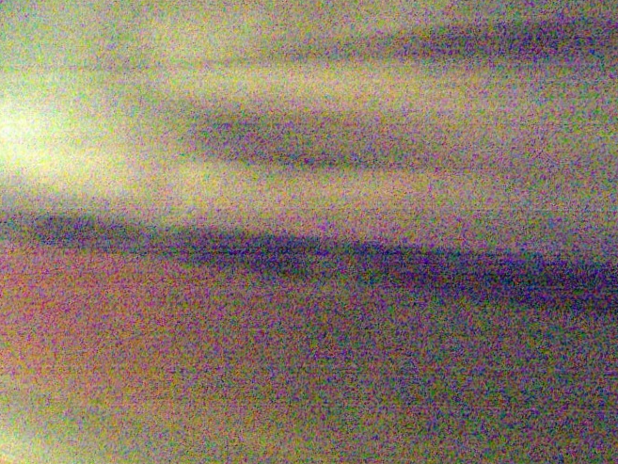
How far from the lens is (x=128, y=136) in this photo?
4.45m

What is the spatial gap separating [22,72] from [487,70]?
2.62m

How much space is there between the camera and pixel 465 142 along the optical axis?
346 cm

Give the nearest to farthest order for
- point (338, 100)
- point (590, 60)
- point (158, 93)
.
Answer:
point (590, 60) < point (338, 100) < point (158, 93)

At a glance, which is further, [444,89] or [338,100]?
[338,100]

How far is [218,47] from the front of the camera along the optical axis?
404cm

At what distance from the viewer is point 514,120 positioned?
336 cm

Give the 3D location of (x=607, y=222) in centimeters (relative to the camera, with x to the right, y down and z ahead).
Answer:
(95, -4, 318)

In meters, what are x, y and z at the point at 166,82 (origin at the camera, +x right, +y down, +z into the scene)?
(-0.67, -0.67, 4.26)

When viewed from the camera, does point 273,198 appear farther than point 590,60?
Yes

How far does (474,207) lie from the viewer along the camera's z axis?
3476 millimetres

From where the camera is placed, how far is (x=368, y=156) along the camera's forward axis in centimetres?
366

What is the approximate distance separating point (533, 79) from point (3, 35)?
117 inches

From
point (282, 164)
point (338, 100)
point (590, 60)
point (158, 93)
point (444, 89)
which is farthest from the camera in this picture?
point (158, 93)

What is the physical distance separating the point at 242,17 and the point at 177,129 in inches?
24.7

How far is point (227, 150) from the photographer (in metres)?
4.10

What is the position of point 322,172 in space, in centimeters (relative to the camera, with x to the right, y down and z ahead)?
(5, -24, 384)

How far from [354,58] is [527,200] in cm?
85

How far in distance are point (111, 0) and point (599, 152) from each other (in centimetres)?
237

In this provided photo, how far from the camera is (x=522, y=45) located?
10.8 feet

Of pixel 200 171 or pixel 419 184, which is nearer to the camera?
pixel 419 184

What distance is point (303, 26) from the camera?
3.80 metres

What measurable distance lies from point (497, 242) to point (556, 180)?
30 cm
